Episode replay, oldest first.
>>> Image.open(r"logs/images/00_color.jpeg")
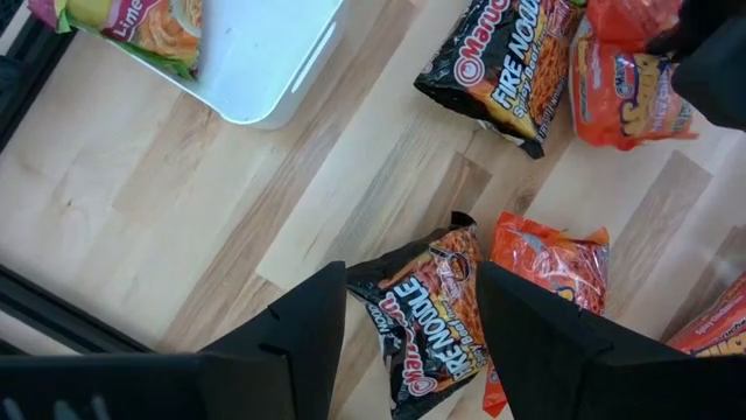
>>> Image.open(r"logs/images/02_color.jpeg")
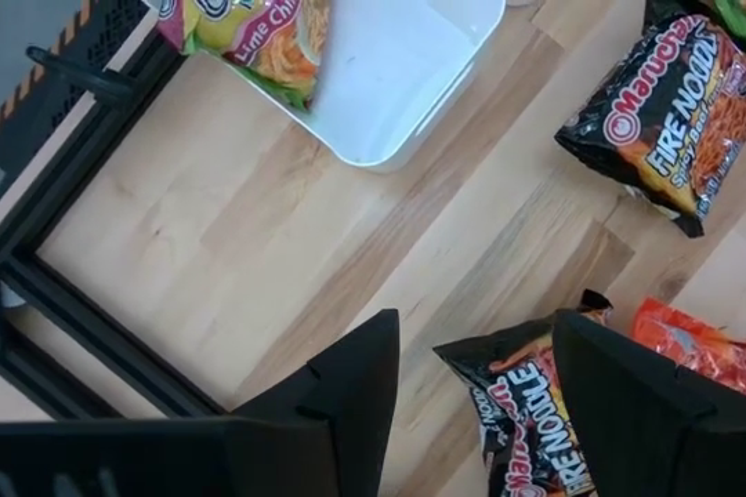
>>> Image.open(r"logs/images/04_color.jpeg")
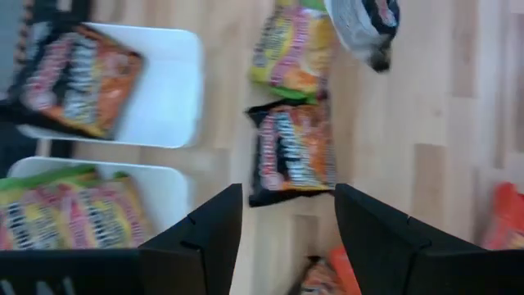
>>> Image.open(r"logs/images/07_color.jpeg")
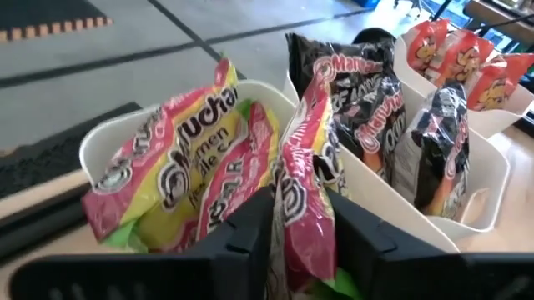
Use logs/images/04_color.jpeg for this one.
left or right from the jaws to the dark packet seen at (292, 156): Right
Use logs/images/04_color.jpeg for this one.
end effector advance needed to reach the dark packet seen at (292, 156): 8.7 inches
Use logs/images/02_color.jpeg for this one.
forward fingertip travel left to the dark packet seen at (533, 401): 5.2 inches
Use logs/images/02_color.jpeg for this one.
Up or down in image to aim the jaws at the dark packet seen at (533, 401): Down
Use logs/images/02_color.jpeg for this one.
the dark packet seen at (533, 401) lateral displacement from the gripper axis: 2.0 inches to the right
